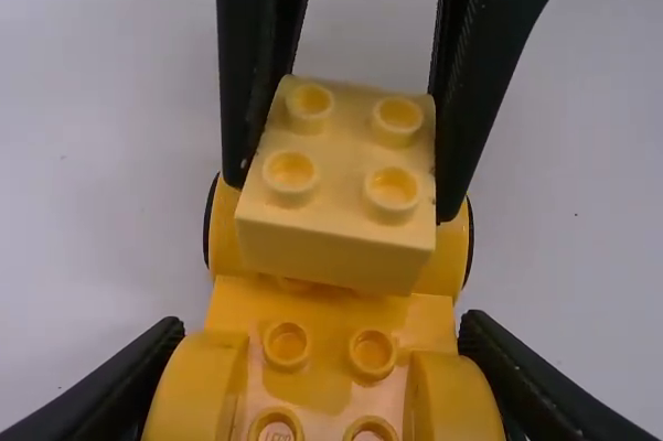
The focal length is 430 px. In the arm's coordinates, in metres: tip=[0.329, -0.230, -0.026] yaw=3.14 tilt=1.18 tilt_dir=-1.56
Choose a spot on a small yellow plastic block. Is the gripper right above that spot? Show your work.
Small yellow plastic block: at (335, 210)
Spot straight below the gripper: (321, 337)
Offset right in the image ~ 0.004 m
Offset up in the image ~ 0.008 m
Image right, in the arm's axes = (cos(yaw), sin(yaw)) = (cos(3.14), sin(3.14)) = (-1.000, 0.002)
Image up, in the arm's axes = (-sin(yaw), cos(yaw)) = (-0.002, -1.000)
Move = offset right * image right + offset up * image up = 0.004 * (-1.000, 0.002) + 0.008 * (-0.002, -1.000) = (-0.004, -0.008) m
New position = tip + move = (0.329, -0.230) + (-0.004, -0.008) = (0.325, -0.238) m
Length of the move = sqrt((-0.004)**2 + (-0.008)**2) = 0.009 m
Lined up (within 0.02 m)? 0.009 < 0.02, so yes
